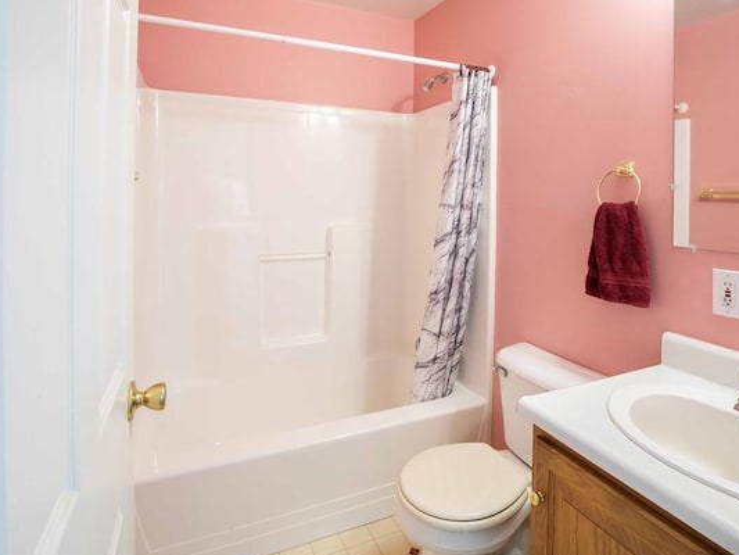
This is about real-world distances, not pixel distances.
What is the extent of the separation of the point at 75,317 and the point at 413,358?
2205 millimetres

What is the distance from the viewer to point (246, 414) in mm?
2337

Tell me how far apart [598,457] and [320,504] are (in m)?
1.25

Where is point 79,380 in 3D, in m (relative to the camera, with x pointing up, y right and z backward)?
(-0.12, -0.34, -0.53)

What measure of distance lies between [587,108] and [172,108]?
5.93ft

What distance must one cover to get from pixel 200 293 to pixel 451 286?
4.10ft

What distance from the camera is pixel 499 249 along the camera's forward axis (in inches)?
76.2

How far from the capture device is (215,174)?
2213 millimetres

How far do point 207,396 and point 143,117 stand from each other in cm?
137

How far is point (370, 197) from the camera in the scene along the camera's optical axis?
2.57 m

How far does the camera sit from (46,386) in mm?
426

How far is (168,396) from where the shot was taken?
214 cm

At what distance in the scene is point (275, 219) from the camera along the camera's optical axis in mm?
2355

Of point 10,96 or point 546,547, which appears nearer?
point 10,96

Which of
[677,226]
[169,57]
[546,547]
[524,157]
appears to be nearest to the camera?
[546,547]

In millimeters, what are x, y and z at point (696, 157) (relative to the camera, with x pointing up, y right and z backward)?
(324, 883, -1158)

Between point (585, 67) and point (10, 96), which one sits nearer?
point (10, 96)

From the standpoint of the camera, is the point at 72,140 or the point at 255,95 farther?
the point at 255,95

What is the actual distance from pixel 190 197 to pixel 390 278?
3.88 ft

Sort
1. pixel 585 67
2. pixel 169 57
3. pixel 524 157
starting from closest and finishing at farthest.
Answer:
pixel 585 67 → pixel 524 157 → pixel 169 57

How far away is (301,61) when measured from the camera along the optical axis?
238cm

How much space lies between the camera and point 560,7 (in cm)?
157

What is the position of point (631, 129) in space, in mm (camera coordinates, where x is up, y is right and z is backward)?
(457, 811, -1332)
